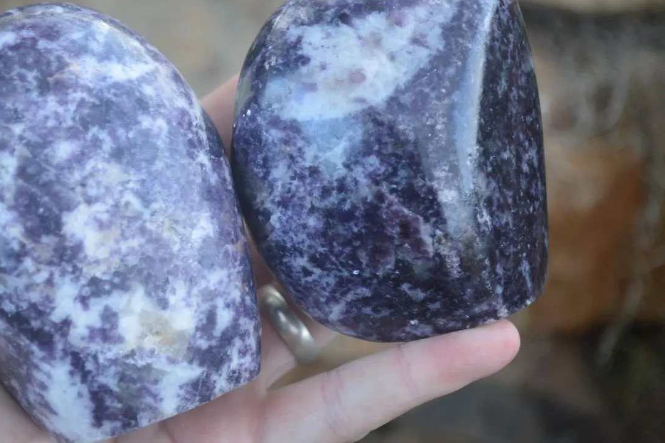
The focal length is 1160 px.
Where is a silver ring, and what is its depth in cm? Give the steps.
Pixel: (287, 325)
Opposite edges: (262, 286), (313, 360)
Apparent size = sqrt((313 - 262)^2 + (360 - 286)^2) = 90 px
Real size: about 2.3 cm
Distance = focal length * real size / apparent size = 1160 * 2.3 / 90 = 29.6 cm
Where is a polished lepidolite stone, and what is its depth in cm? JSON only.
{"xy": [83, 222], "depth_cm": 24.3}
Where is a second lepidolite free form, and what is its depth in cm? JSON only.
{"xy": [397, 144], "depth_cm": 25.1}
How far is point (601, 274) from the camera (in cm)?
40.2
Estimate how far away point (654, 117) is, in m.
0.40
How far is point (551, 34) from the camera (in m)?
0.41
